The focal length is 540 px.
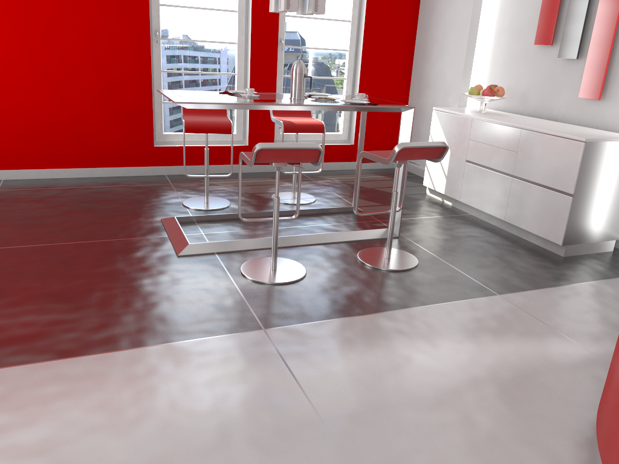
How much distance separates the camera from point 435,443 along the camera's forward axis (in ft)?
6.52

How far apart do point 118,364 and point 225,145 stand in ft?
12.3

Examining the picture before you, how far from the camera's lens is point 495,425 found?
2.10 m

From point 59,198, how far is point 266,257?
217 cm

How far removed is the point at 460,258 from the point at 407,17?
137 inches

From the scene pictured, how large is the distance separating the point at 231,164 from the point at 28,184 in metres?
2.01

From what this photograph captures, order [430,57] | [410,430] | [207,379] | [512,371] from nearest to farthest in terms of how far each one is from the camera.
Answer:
[410,430] < [207,379] < [512,371] < [430,57]

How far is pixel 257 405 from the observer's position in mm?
2129

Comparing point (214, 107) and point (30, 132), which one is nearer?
point (214, 107)

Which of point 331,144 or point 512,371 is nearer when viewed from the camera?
point 512,371

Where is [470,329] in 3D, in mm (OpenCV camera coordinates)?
(851, 516, 2832)

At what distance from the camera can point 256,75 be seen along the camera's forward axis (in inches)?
223

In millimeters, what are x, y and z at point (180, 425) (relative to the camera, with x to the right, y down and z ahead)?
(-480, 720, 1992)

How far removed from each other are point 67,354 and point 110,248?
1330mm

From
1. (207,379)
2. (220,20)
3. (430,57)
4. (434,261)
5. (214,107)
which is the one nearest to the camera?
(207,379)

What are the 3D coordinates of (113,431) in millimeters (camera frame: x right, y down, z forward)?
(-711, 722, 1943)

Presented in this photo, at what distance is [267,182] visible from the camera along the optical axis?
5607mm

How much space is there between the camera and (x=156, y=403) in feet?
6.89

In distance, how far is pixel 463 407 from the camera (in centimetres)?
220

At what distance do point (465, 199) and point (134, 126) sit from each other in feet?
10.8

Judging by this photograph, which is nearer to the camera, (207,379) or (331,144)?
(207,379)

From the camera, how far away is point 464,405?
2.21m

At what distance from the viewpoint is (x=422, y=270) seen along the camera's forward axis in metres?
3.57
